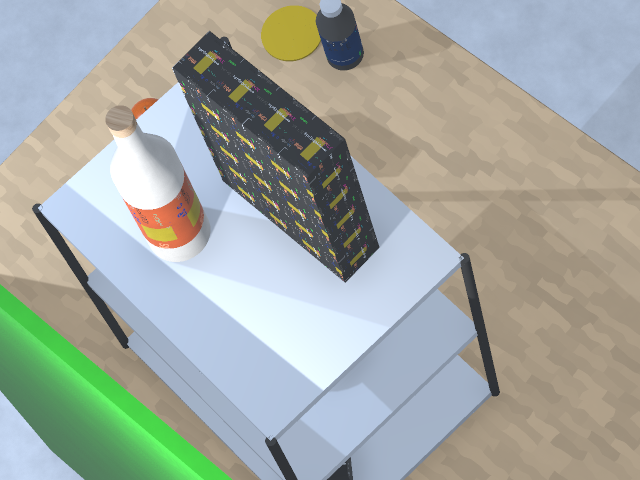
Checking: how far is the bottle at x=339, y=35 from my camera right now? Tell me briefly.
The bottle at x=339, y=35 sits 3.05 metres from the camera.
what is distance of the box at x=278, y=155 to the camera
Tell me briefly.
In this image, the depth of the box at x=278, y=155 is roughly 2.26 metres.
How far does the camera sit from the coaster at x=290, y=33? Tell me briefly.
From the viewpoint of this photo, the coaster at x=290, y=33 is 3.18 metres away.
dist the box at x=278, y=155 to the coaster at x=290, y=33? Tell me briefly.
The distance separating the box at x=278, y=155 and the coaster at x=290, y=33 is roughly 0.94 metres.
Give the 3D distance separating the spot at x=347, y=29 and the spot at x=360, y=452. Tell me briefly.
A string stretched from the spot at x=347, y=29 to the spot at x=360, y=452 would measure 0.60 metres.
